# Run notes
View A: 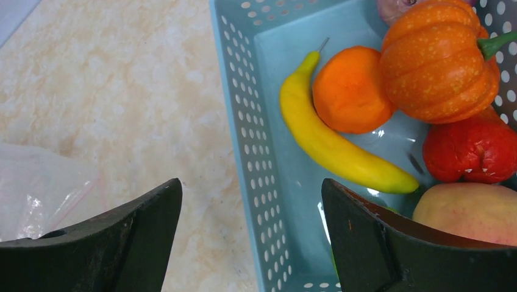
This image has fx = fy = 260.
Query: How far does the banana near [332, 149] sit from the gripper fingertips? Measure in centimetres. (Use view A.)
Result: 10.8
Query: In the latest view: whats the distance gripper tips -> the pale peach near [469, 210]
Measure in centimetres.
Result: 15.1
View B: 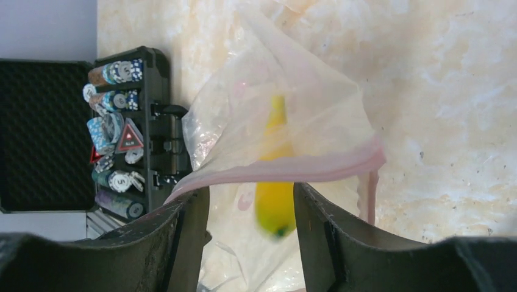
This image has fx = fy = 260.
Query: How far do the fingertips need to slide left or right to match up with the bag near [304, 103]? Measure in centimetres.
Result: right by 6.1
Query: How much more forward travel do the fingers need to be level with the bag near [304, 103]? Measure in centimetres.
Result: 16.9
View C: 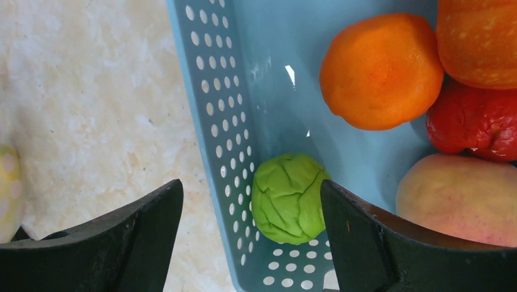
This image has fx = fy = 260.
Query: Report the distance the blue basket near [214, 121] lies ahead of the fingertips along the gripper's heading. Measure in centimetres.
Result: 4.6
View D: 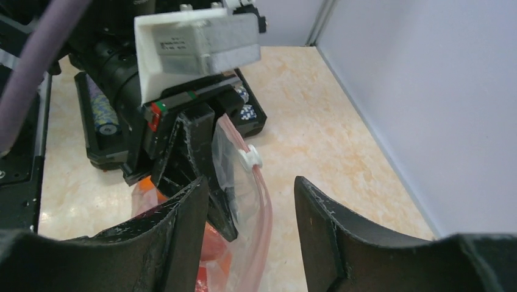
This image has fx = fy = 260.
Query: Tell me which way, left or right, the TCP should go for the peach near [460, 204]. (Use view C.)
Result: right
